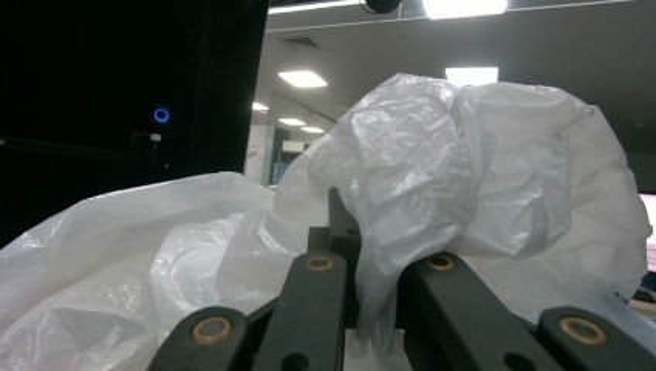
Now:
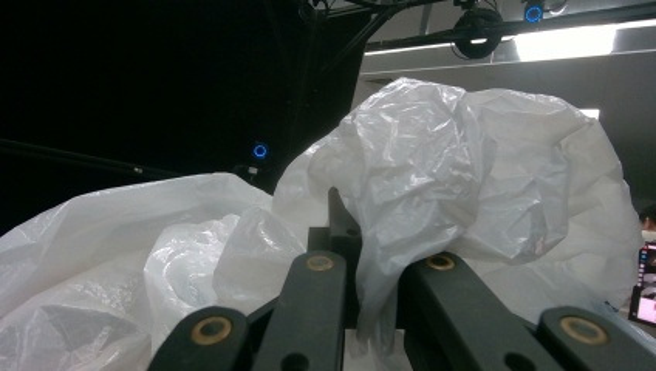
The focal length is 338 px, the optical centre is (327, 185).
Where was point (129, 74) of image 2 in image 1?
out of view
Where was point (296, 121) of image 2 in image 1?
[200, 81]
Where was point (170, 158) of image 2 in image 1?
[47, 128]
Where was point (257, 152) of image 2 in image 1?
[158, 116]
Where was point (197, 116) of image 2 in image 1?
[75, 78]
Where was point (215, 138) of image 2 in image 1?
[104, 103]
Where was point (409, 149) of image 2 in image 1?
moved
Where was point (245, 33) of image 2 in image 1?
out of view
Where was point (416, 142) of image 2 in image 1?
moved
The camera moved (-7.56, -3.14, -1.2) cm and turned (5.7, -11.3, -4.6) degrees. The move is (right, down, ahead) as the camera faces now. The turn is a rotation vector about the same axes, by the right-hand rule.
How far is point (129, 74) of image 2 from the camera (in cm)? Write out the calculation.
In image 1: out of view, so can't triangulate
Depth ≈ 108.4 cm
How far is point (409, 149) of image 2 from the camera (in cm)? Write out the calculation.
In image 1: it moved, so can't triangulate
Depth ≈ 8.5 cm
